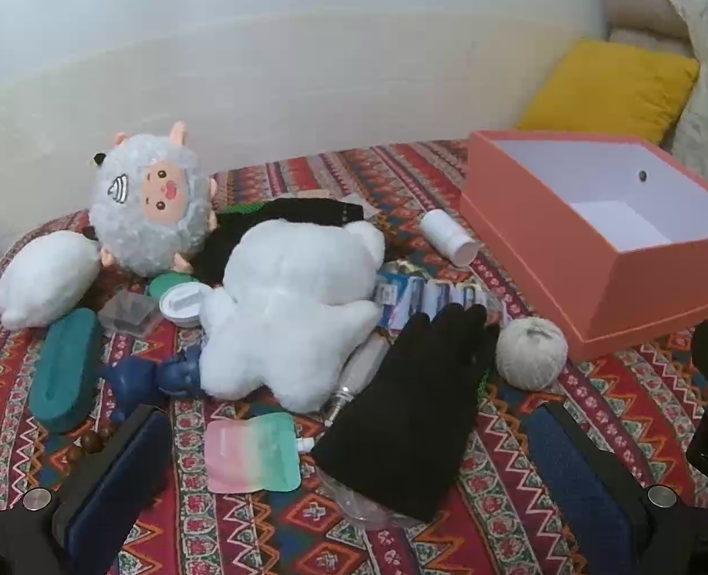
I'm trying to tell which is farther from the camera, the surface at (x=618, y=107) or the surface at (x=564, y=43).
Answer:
the surface at (x=564, y=43)
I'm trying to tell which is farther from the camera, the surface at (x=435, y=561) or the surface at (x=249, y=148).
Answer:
the surface at (x=249, y=148)
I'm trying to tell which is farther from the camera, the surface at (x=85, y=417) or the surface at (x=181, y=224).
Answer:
the surface at (x=181, y=224)
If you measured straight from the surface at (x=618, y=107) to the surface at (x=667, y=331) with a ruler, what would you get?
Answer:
0.548 metres
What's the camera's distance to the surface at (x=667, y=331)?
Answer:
0.366 metres
